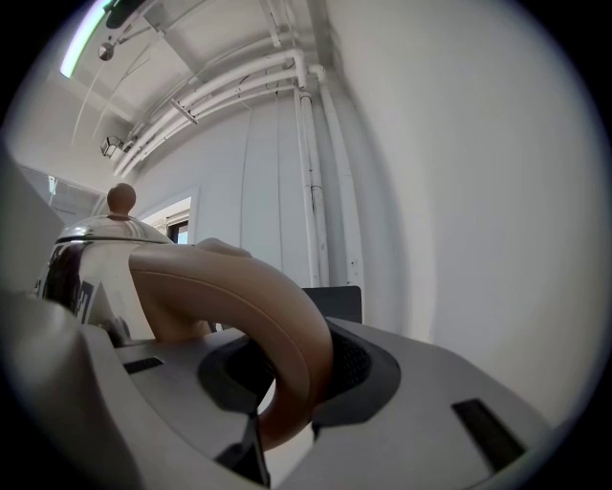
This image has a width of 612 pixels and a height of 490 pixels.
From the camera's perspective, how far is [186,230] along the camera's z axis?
1439 mm

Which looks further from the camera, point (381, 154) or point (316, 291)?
point (381, 154)

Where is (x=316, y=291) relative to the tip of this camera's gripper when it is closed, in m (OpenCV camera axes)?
(0.059, 0.122, 0.444)

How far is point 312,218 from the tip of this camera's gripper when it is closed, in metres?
0.711

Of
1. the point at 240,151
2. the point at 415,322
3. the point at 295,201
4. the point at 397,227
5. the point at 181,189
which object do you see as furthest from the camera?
the point at 181,189

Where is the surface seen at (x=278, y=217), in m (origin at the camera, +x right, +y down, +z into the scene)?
(-0.162, -0.189, 0.925)

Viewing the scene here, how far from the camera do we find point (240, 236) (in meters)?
0.966

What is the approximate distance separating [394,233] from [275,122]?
1310 millimetres

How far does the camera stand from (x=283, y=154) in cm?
97.2

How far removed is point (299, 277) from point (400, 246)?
0.604 m

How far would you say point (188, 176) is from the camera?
3.828 ft

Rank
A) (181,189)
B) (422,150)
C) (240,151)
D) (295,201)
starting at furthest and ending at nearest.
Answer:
1. (181,189)
2. (240,151)
3. (295,201)
4. (422,150)

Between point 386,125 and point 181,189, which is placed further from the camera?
point 181,189

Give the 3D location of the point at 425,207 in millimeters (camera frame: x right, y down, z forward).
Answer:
(486, -158, 470)

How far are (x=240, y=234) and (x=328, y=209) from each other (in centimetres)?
62.3

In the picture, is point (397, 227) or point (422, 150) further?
point (397, 227)

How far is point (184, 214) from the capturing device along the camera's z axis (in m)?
1.318

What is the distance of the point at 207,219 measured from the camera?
104.3 centimetres

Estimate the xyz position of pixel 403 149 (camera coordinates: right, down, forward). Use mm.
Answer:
(467, -456, 526)

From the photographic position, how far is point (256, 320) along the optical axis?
2.51 inches

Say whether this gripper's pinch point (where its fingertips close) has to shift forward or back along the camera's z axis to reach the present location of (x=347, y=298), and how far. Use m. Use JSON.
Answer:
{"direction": "forward", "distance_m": 0.414}

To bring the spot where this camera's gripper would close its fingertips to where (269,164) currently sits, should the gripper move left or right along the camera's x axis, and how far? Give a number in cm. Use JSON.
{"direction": "left", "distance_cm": 25.1}

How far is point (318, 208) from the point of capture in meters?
0.805

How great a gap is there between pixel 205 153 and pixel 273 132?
769mm

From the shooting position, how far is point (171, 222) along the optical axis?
4.492 feet

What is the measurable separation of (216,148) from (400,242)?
171.9 cm

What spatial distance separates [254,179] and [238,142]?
0.507 m
